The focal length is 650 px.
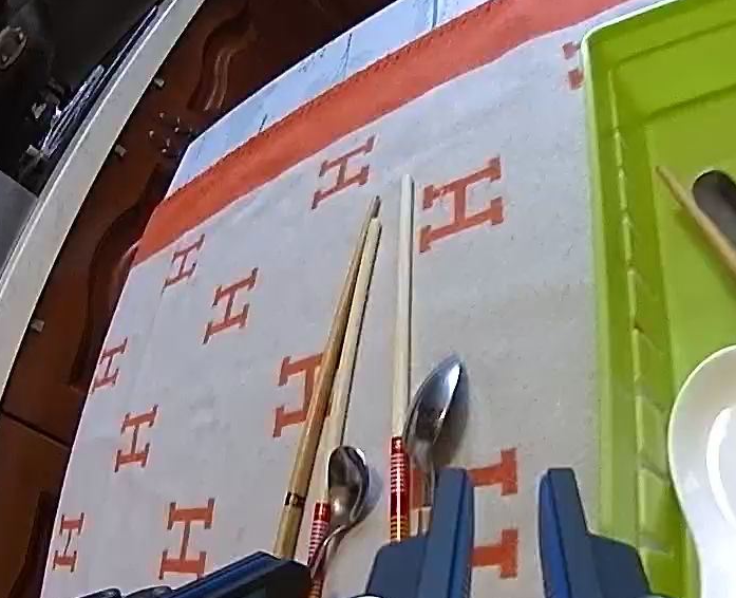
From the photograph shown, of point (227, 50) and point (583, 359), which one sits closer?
point (583, 359)

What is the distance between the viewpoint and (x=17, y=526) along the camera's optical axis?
50.2 centimetres

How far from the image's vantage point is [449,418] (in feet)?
0.783

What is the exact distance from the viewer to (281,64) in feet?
3.320

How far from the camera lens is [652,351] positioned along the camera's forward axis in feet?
0.572

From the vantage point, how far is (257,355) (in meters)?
0.355

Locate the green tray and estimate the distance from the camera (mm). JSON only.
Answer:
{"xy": [713, 57], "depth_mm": 215}

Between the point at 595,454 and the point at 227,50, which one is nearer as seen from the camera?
the point at 595,454

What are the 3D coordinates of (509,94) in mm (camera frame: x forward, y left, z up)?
(324, -72, 109)

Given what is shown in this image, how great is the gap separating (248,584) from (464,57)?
31.7 cm

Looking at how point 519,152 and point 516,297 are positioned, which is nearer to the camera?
point 516,297

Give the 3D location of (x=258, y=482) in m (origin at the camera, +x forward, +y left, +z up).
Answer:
(0.298, 0.055, -0.086)

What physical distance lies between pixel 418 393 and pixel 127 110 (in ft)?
2.054

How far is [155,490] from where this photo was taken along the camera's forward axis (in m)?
0.361

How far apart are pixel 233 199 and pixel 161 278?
3.64 inches

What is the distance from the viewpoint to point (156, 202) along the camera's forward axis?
2.451 feet

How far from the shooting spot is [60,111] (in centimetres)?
88.6

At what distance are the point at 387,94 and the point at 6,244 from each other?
46.0 cm
